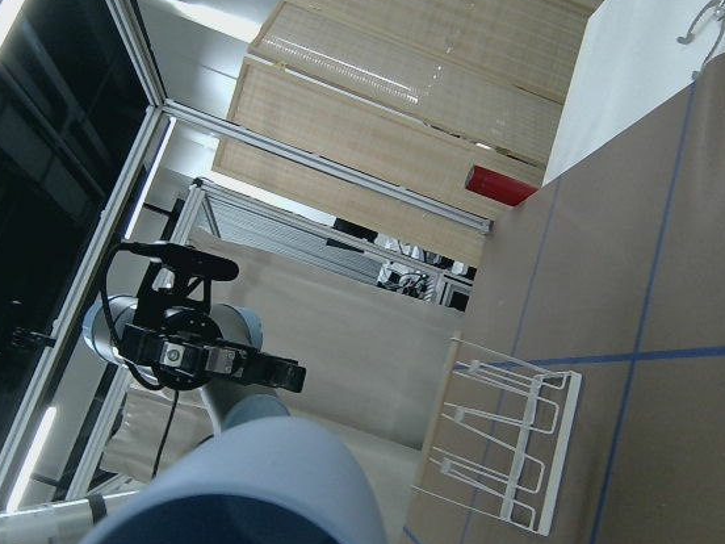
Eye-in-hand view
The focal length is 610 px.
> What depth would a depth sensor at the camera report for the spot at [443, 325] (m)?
roughly 2.14 m
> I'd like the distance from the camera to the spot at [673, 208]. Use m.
roughly 0.80 m
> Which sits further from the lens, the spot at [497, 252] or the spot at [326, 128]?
the spot at [326, 128]
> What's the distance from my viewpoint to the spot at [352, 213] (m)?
roughly 2.09 m
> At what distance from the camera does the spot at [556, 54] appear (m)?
roughly 2.33 m
